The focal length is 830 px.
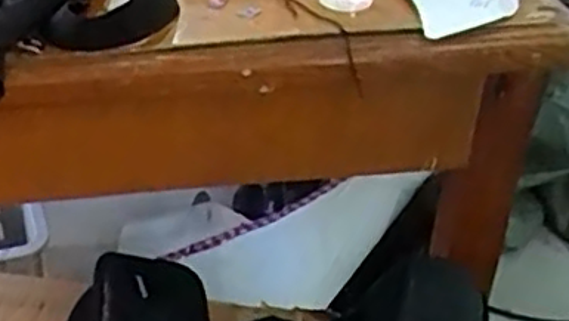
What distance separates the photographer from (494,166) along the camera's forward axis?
65.2 centimetres

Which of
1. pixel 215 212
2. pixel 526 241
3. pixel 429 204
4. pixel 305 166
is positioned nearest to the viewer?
pixel 305 166

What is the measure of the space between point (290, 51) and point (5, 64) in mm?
176

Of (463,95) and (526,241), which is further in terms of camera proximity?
(526,241)

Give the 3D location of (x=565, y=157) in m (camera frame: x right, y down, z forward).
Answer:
(0.392, -0.003, 1.216)

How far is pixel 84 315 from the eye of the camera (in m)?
0.583

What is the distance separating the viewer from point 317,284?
3.475ft

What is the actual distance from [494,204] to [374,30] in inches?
7.93

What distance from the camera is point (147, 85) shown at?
1.677ft

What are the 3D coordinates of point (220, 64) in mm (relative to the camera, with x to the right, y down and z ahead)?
(-40, -61, 527)

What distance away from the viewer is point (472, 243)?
694 millimetres

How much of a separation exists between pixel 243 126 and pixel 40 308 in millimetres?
286

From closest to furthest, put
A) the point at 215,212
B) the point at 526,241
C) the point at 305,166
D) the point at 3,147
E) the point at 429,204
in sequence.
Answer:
1. the point at 3,147
2. the point at 305,166
3. the point at 429,204
4. the point at 215,212
5. the point at 526,241

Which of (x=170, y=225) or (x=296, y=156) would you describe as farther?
(x=170, y=225)

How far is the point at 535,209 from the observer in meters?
1.253

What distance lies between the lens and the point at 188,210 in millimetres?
1185

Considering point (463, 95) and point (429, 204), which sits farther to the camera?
point (429, 204)

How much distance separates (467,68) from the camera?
1.838ft

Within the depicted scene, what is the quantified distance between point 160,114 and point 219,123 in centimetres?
4.1

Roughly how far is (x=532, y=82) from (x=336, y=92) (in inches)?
5.72

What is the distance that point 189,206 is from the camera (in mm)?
1183

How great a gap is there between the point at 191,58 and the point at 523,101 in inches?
9.55

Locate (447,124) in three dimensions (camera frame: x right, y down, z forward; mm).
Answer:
(110, -24, 585)
